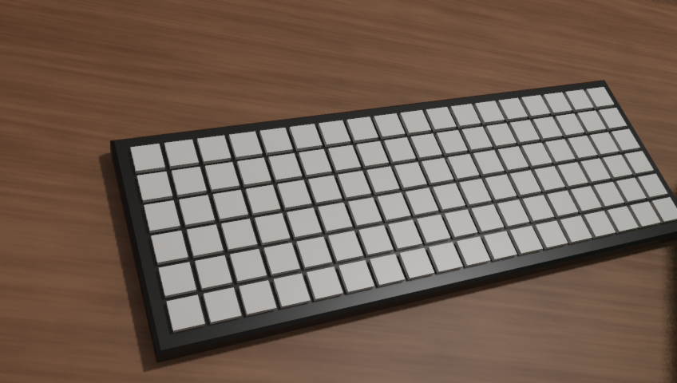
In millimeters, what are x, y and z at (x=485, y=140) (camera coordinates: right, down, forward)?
(97, -34, 480)

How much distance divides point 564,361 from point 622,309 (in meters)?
0.06

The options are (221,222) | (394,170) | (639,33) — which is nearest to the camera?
(221,222)

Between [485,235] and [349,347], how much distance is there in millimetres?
109

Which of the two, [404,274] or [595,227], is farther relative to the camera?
[595,227]

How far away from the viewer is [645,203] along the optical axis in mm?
486

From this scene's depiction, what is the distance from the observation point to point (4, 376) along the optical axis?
1.144ft

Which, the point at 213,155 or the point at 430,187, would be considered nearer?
the point at 213,155

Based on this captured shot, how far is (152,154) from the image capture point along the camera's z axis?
0.41m

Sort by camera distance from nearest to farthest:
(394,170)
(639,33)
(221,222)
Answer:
(221,222), (394,170), (639,33)

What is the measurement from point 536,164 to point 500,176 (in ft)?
0.10

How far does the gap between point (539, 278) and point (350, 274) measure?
5.08 inches

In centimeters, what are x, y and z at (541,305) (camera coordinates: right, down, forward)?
(12.3, 6.9, 44.5)

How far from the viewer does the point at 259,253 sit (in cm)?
39.7

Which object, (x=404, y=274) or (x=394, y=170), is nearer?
(x=404, y=274)

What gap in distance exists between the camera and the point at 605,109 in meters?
0.52

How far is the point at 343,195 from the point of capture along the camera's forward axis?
43.3 centimetres

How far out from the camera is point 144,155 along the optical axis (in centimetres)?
41.0

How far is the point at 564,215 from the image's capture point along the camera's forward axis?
0.47 meters

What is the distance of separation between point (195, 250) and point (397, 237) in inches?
4.55

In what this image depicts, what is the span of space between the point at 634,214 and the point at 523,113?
0.10 m

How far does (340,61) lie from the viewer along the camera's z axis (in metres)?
0.51

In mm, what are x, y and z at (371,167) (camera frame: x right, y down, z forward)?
(20, -14, 449)
